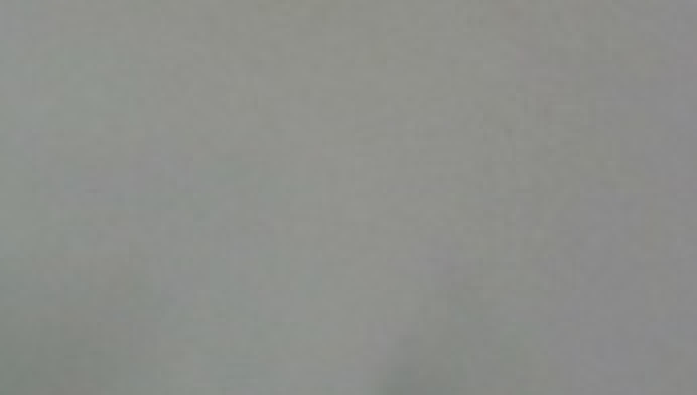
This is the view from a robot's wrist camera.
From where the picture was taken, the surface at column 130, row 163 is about 6.8 in away.
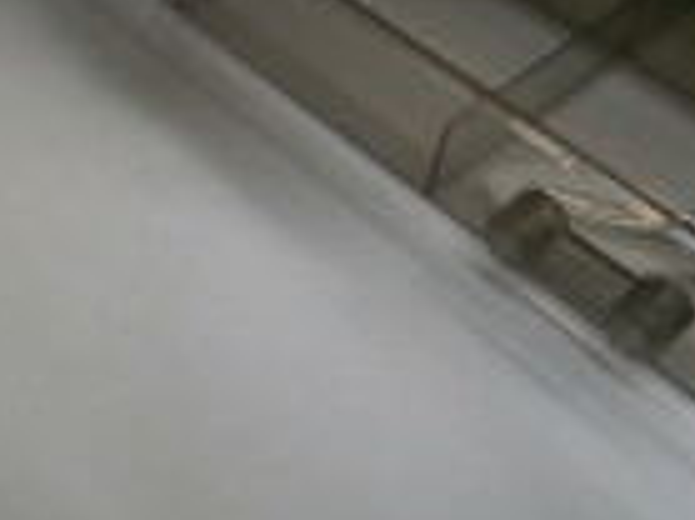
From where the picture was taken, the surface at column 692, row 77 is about 9.6 in away.
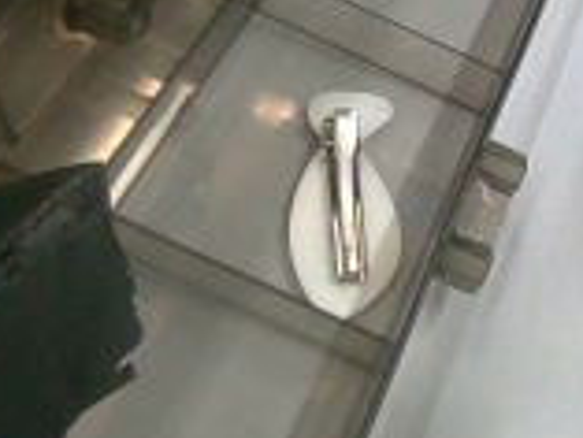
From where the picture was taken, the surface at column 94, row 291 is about 3.4 in away.
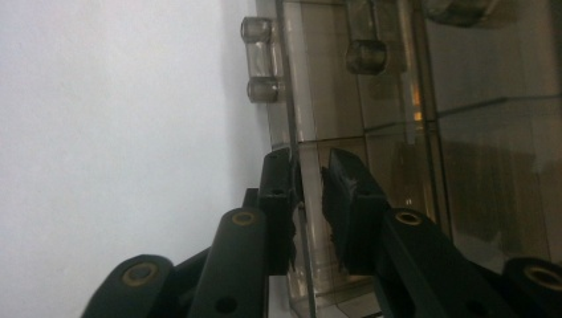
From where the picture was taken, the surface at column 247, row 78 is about 5.3 in away.
